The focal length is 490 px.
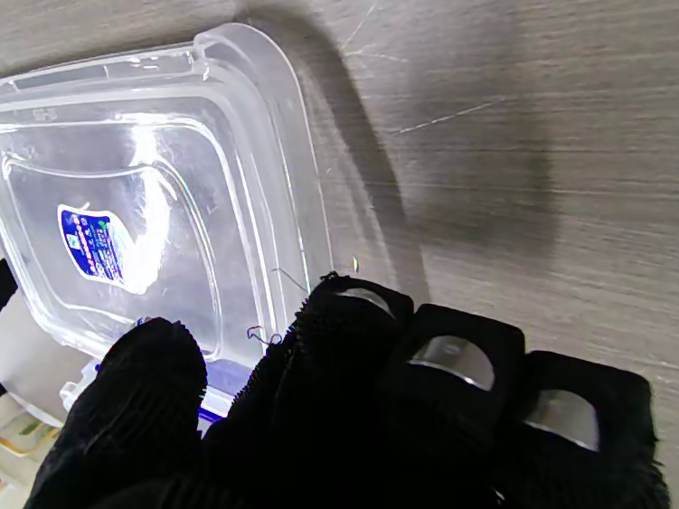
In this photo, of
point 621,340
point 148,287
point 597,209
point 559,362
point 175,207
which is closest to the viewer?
point 559,362

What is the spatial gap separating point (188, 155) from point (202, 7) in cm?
4.6

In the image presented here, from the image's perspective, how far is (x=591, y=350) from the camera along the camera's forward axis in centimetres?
15.7

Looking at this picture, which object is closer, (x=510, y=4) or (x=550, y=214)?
(x=510, y=4)

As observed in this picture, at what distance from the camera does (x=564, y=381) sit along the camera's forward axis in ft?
0.32

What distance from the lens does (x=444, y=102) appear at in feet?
0.41

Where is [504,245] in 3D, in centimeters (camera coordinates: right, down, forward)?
(4.5, -0.3, 14.6)

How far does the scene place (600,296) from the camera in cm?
14.3

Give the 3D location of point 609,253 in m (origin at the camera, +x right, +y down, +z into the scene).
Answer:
(0.066, 0.000, 0.134)

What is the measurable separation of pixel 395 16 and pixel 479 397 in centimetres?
8.4

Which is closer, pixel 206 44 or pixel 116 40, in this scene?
pixel 206 44

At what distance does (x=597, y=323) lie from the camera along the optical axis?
15.0 centimetres

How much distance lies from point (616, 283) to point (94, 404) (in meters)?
0.13

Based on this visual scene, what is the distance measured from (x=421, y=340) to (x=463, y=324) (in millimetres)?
10

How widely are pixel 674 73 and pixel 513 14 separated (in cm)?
3.1

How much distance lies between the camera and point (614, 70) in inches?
4.17

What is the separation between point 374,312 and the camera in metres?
0.11

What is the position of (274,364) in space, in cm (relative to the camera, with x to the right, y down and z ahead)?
(-1.5, 2.5, 11.1)

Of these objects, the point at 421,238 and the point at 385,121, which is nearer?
the point at 385,121

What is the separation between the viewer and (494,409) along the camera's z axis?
0.09 metres

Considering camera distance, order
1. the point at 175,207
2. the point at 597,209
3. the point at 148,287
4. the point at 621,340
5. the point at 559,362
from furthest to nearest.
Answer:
the point at 148,287
the point at 175,207
the point at 621,340
the point at 597,209
the point at 559,362

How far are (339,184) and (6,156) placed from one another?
0.546 feet

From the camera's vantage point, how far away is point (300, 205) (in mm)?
161
